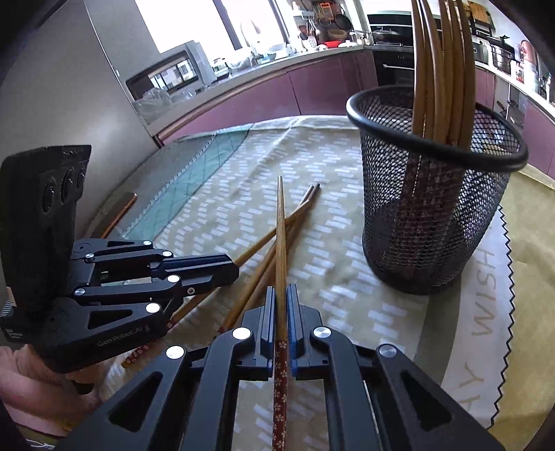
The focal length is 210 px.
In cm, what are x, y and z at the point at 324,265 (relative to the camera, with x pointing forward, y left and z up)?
(14.1, -3.1, -1.7)

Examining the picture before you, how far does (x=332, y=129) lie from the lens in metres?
0.240

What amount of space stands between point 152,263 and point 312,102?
4.094 feet

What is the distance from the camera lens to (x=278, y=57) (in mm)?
1240

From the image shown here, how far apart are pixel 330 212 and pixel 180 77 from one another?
34.13 inches

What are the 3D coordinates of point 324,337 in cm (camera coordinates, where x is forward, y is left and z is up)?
(7.4, -1.8, -3.7)

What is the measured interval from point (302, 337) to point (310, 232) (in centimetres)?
9.7

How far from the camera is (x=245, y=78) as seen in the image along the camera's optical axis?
0.661m

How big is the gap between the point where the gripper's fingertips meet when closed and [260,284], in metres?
0.020

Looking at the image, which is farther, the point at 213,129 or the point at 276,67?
the point at 276,67

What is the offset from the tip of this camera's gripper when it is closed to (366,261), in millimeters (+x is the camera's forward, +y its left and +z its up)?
(4, -57, 23)

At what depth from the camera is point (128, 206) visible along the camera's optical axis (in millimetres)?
314

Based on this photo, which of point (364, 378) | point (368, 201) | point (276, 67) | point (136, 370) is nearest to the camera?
point (364, 378)

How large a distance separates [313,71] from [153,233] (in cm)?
126.7

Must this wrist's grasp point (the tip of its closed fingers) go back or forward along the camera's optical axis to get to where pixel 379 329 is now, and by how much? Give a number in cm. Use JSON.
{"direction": "back", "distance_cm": 2.6}

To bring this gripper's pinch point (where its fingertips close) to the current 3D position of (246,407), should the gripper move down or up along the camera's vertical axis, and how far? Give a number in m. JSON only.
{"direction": "down", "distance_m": 0.061}

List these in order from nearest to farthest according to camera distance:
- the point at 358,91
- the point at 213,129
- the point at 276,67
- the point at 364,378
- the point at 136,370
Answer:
the point at 364,378 < the point at 136,370 < the point at 213,129 < the point at 276,67 < the point at 358,91

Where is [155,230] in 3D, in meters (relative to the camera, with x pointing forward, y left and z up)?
(0.239, 0.157, 0.013)

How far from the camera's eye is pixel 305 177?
0.208m

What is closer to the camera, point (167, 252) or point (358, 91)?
point (167, 252)

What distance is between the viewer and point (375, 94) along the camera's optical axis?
87mm

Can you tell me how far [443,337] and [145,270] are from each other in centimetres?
20.0

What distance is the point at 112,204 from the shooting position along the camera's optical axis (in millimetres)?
345

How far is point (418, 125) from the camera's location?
0.083 metres

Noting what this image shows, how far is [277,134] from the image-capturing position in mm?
276

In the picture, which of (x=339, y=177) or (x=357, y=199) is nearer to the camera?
(x=357, y=199)

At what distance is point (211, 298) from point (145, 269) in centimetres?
5.5
